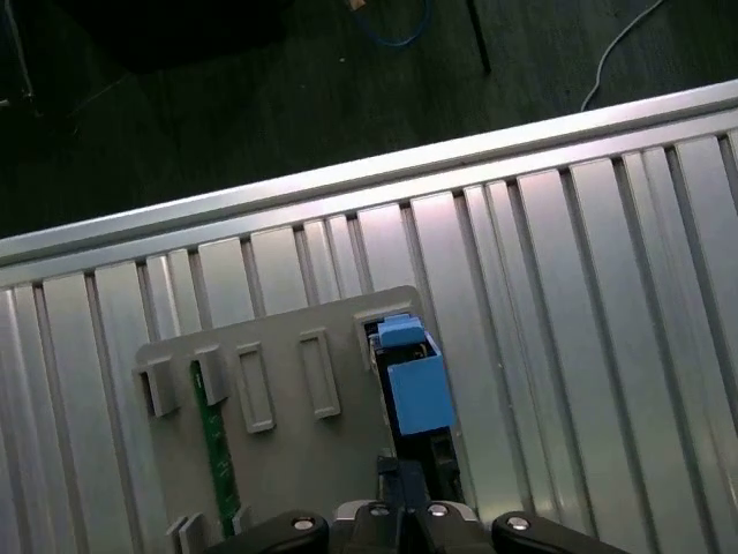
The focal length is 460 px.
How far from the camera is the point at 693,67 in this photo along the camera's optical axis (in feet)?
3.798

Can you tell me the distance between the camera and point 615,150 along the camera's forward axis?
329mm

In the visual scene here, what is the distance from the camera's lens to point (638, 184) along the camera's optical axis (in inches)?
12.95

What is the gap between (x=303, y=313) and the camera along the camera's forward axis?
32.0 cm

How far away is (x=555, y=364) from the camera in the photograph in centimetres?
32.5

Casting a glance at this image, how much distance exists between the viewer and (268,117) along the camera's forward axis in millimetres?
1138

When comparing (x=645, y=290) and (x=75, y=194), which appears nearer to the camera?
(x=645, y=290)

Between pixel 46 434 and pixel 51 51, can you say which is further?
pixel 51 51

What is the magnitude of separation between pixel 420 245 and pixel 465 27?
105.5cm

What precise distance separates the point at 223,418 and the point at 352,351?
10.2cm

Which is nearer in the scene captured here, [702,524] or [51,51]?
[702,524]

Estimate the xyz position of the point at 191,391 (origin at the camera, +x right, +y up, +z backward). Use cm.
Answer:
(-12.4, -7.6, -31.8)

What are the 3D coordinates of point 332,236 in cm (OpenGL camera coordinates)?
(-2.7, 3.4, -33.0)

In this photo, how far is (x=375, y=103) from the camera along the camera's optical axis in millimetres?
1139

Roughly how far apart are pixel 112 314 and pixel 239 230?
110 millimetres

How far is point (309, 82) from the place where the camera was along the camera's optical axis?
1.143 meters

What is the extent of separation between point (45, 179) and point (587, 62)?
1.416 m

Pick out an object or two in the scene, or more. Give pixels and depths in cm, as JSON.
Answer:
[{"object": "disk", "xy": [414, 394], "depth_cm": 16.8}, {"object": "holder", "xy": [288, 461], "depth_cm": 31.5}]
